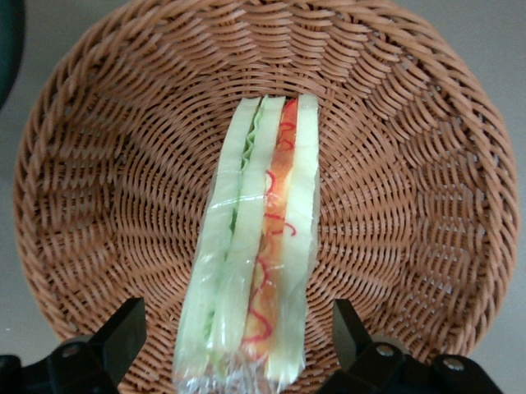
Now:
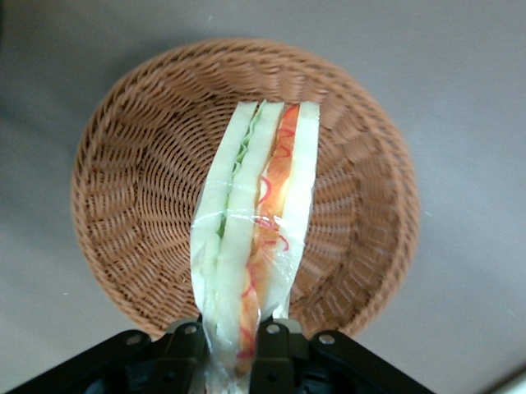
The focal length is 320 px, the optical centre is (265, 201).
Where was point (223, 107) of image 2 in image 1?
[242, 82]
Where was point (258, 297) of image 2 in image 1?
moved
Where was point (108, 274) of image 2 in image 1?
[64, 310]
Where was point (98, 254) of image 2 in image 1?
[50, 281]
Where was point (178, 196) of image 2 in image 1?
[171, 203]
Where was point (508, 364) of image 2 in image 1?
out of view
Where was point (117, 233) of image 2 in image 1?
[80, 252]
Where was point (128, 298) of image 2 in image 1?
hidden
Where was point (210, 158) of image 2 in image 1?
[219, 153]
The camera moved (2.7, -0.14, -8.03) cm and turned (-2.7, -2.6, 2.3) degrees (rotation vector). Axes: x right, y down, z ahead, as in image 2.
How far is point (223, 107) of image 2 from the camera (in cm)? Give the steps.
Same point in image 1: (242, 82)
Lens distortion: small
Without the rotation = (242, 82) rotated by (2.7, 2.6, -2.3) degrees = (251, 66)
Parallax in y = 66 − 107 = -41 px
Pixels from centre = 66 − 201 = -135 px
Depth = (focal length × move down − pixels from centre × move ahead) ÷ parallax = (320 × (-0.14) − (-135) × (-8.03)) ÷ (-41) = (-44.8 − 1084.05) ÷ (-41) = -1128.85 ÷ (-41) = 27.5 cm
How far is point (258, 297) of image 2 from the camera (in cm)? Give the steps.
Same point in image 1: it moved, so can't triangulate
Depth ≈ 12.6 cm
